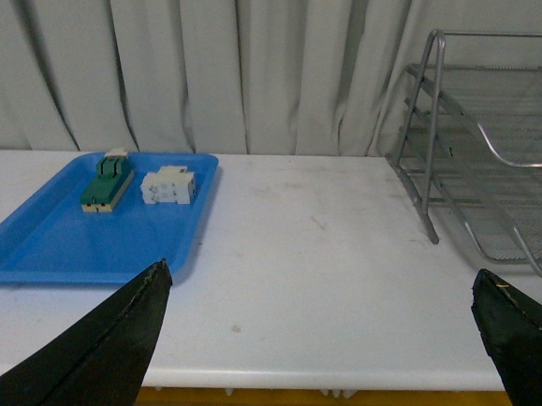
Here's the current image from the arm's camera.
Operator: Moving forward 20 in along where it's aimed, does the hand stay short of the rack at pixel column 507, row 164?
(A) Yes
(B) No
Robot: B
Operator: By how much, and which way, is the rack off to the side of the gripper?
(A) left 9.2 in
(B) right 9.2 in
Robot: B
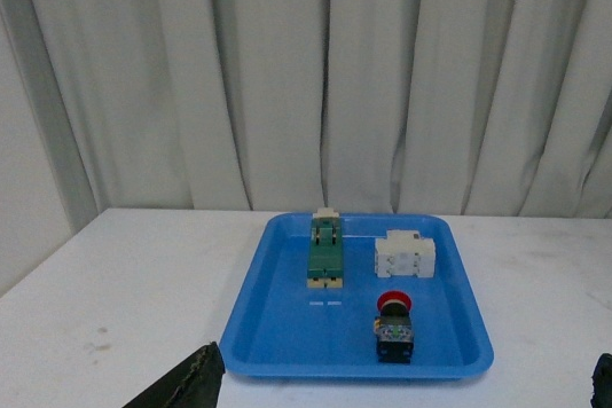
Operator: Moving forward 7 in along where it's aimed, does the hand stay short of the button at pixel column 395, row 330?
(A) No
(B) Yes
Robot: B
